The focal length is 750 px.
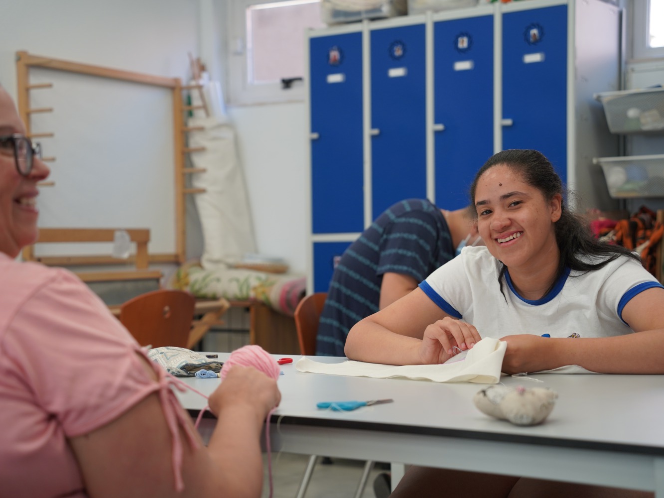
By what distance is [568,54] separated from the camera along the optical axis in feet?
11.4

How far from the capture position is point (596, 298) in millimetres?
1574

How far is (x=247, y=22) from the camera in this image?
5041 mm

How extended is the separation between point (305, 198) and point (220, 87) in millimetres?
1110

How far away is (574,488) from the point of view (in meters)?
1.23

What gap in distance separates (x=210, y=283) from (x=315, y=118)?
1.14 meters

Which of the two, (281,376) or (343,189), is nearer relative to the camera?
(281,376)

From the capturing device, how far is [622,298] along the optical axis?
153 cm

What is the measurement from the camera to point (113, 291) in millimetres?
3423

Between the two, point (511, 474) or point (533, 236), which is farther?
point (533, 236)

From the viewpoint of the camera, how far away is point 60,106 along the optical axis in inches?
162

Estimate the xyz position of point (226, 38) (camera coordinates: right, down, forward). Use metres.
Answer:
(-0.71, -1.43, 5.12)

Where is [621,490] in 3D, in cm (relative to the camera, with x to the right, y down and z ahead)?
(46, 38, 119)

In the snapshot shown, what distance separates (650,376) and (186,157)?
12.9ft

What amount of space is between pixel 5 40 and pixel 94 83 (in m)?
0.57

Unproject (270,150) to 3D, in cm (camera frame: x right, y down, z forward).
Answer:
(-40, -63, 483)

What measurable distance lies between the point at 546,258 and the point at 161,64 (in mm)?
3631

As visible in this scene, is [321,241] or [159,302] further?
[321,241]

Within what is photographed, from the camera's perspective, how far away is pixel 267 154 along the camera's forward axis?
4.85m

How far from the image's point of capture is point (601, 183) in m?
3.72

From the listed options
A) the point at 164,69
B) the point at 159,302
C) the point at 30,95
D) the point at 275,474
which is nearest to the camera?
the point at 159,302

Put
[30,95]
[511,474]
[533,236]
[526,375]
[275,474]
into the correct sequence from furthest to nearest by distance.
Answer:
[30,95] > [275,474] > [533,236] > [526,375] > [511,474]

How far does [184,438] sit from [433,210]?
160cm
